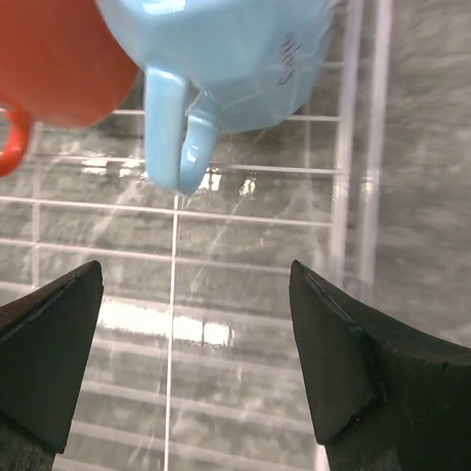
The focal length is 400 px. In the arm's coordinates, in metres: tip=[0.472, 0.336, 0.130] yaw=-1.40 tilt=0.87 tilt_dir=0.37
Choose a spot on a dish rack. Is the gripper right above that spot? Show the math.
Dish rack: pixel (353, 184)
Going straight down, the gripper lands at: (240, 247)
Error right in the picture: about 0.067 m
Error up in the picture: about 0.038 m
Picture right, in the arm's axes = (cos(yaw), sin(yaw)) = (cos(-1.40), sin(-1.40)) = (0.170, -0.985)
Picture up, in the arm's axes = (-sin(yaw), cos(yaw)) = (0.985, 0.170)
Move = error right * picture right + error up * picture up = 0.067 * (0.170, -0.985) + 0.038 * (0.985, 0.170) = (0.049, -0.060) m
Target = tip + move = (0.472, 0.336) + (0.049, -0.060) = (0.521, 0.276) m
Distance to move = sqrt(0.049^2 + (-0.060)^2) = 0.077 m
Lined up (within 0.02 m)? 0.077 >= 0.02, so no
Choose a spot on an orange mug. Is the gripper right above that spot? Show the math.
Orange mug: pixel (15, 51)
Going straight down, the gripper lands at: (240, 247)
Error right in the picture: about -0.066 m
Error up in the picture: about 0.083 m
Picture right, in the arm's axes = (cos(yaw), sin(yaw)) = (cos(-1.40), sin(-1.40)) = (0.170, -0.985)
Picture up, in the arm's axes = (-sin(yaw), cos(yaw)) = (0.985, 0.170)
Move = error right * picture right + error up * picture up = -0.066 * (0.170, -0.985) + 0.083 * (0.985, 0.170) = (0.071, 0.079) m
Target = tip + move = (0.472, 0.336) + (0.071, 0.079) = (0.543, 0.415) m
Distance to move = sqrt(0.071^2 + 0.079^2) = 0.106 m
Lined up (within 0.02 m)? 0.106 >= 0.02, so no
